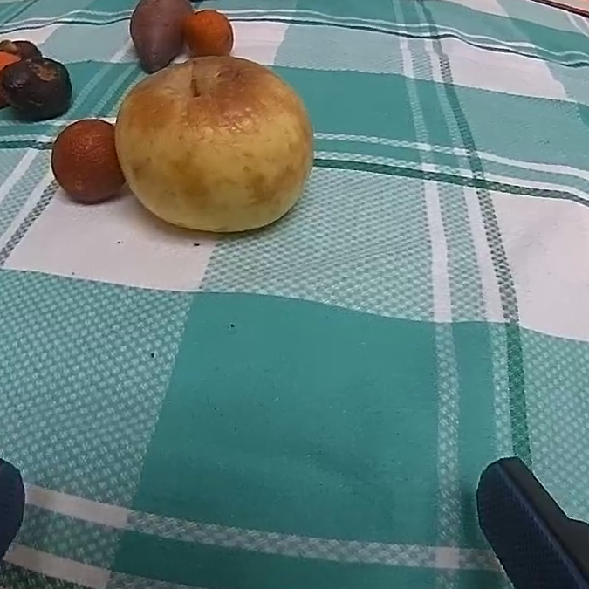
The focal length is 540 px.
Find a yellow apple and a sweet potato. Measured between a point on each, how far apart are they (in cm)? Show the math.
Yellow apple: at (212, 138), depth: about 15.3 cm
Sweet potato: at (159, 19), depth: about 27.4 cm
Difference in the image plane: about 12.2 cm
Depth difference = 27.4 - 15.3 = 12.1 cm
Total distance = sqrt(difference in the image plane^2 + depth difference^2) = sqrt(12.2^2 + 12.1^2) = 17.2 cm
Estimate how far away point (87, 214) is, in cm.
19.6
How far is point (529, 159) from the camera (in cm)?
21.7
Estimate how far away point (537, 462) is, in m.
0.124
